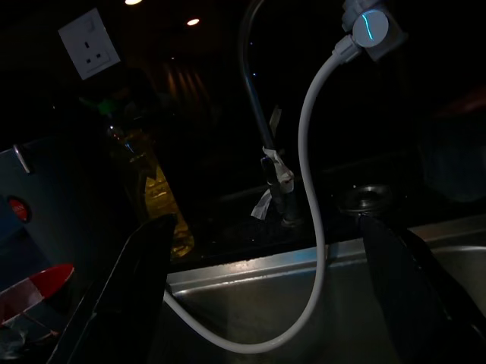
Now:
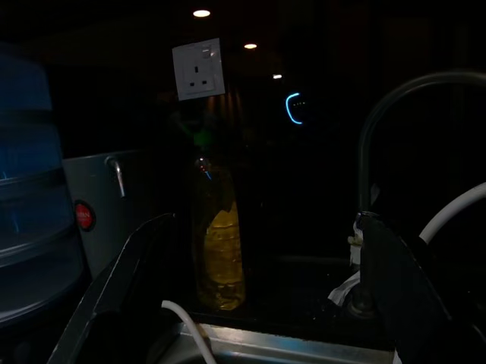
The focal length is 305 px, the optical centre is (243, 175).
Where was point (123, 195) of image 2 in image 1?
[28, 172]
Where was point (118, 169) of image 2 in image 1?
[17, 151]
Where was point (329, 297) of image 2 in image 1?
[252, 214]
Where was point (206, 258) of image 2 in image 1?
[150, 218]
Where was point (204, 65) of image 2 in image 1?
[92, 38]
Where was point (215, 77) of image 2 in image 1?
[106, 48]
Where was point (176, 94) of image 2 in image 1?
[79, 75]
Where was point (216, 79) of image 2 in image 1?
[107, 49]
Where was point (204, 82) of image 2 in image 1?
[98, 55]
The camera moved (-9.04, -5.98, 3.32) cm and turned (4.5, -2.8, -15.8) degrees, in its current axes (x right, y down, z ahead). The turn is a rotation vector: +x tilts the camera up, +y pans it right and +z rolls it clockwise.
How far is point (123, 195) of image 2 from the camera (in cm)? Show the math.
In image 1: (28, 172)
Lens distortion: small
Corrected for the turn = (28, 172) rotated by (-4.5, 2.8, 15.8) degrees = (56, 141)
Shift in x = 56 − 123 = -67 px
Pixels from centre = 56 − 243 = -187 px
Depth = (focal length × move right − pixels from centre × move ahead) ÷ shift = (305 × (-9.04) − (-187) × 3.32) ÷ (-67) = (-2757.2 − (-620.84)) ÷ (-67) = -2136.36 ÷ (-67) = 31.9 cm
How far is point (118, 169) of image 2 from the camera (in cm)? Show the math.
In image 1: (17, 151)
Lens distortion: small
Corrected for the turn = (17, 151) rotated by (-4.5, 2.8, 15.8) degrees = (52, 119)
Shift in x = 52 − 118 = -66 px
Pixels from centre = 52 − 243 = -191 px
Depth = (focal length × move right − pixels from centre × move ahead) ÷ shift = (305 × (-9.04) − (-191) × 3.32) ÷ (-66) = (-2757.2 − (-634.12)) ÷ (-66) = -2123.08 ÷ (-66) = 32.2 cm
